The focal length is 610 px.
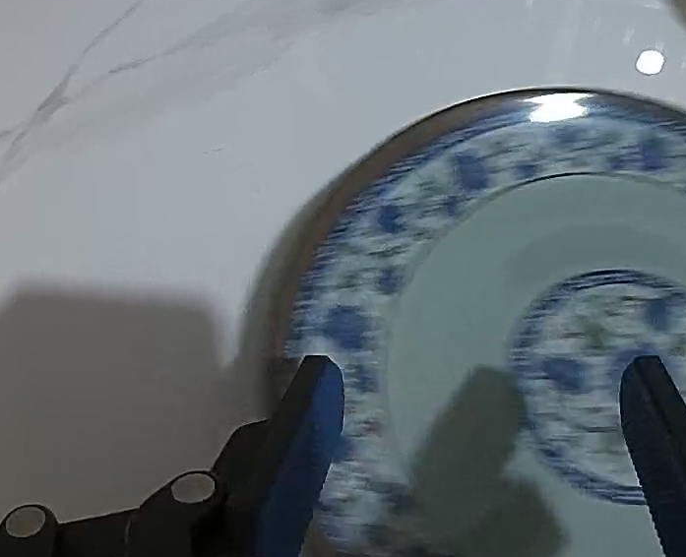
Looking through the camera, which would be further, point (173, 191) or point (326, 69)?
point (326, 69)

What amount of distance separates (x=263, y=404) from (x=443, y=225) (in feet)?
0.251

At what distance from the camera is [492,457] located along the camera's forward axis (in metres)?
0.150

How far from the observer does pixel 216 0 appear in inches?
11.22

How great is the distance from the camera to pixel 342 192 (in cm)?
18.3

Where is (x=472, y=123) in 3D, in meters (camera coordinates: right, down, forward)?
(0.042, -0.051, 0.191)

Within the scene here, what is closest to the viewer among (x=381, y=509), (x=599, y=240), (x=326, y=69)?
(x=381, y=509)

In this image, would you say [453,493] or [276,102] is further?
[276,102]

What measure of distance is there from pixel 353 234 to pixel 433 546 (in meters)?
0.090

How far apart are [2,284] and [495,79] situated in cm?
21.7

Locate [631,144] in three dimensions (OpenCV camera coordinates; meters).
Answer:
(0.098, -0.046, 0.188)

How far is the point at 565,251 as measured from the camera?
17.9 cm

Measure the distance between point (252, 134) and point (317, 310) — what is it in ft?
0.315

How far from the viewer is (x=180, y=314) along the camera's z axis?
0.195 meters

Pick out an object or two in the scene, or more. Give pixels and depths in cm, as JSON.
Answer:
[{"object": "blue-patterned plate", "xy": [587, 334], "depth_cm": 16.6}, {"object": "white marble table", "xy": [94, 136], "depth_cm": 23.9}]

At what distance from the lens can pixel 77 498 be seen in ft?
0.541

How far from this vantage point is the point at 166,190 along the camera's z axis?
0.726 ft

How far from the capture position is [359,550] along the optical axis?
5.16 inches
